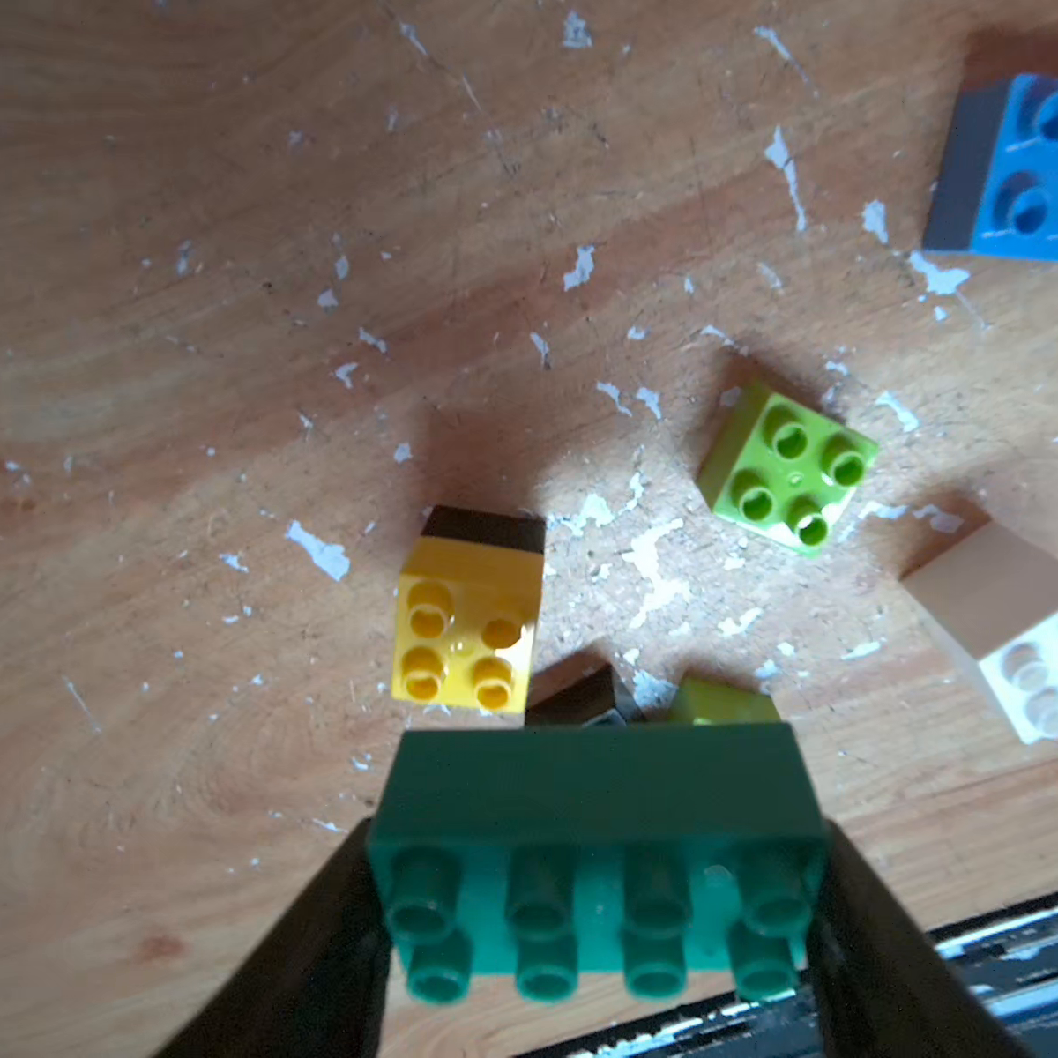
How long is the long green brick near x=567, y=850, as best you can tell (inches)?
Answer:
2.3
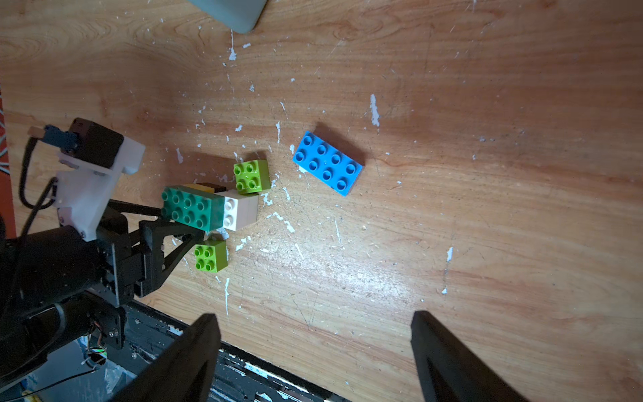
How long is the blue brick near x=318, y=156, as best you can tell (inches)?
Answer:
2.5
